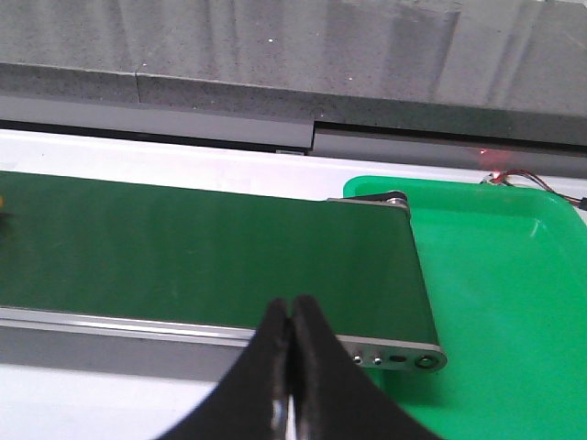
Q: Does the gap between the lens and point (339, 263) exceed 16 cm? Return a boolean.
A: true
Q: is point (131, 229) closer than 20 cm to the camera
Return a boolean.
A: false
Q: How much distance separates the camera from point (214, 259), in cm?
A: 35.6 cm from the camera.
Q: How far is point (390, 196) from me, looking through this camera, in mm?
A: That's 441 mm.
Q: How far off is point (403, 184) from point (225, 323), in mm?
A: Roughly 293 mm in a straight line.
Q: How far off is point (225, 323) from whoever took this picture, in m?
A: Roughly 0.312 m.
